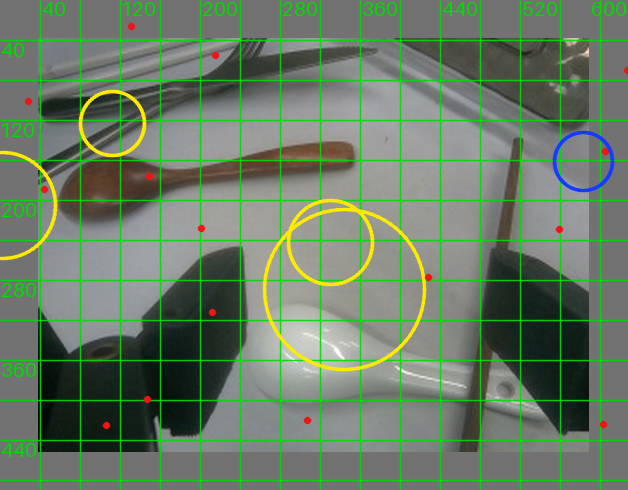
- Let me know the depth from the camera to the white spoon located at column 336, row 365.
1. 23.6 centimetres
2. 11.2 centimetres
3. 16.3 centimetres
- 3.
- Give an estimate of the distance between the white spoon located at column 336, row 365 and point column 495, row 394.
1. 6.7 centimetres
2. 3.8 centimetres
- 1.
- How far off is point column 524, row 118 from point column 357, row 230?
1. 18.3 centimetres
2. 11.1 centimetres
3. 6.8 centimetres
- 2.
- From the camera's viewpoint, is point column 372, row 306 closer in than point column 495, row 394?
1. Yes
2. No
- 2.
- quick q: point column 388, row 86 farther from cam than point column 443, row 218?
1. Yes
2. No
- 1.
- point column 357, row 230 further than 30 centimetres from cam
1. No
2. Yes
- 1.
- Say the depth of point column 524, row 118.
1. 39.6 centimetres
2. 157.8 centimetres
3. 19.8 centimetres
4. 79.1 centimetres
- 3.
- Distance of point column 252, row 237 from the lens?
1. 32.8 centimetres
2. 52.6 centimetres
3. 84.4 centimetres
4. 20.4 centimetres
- 4.
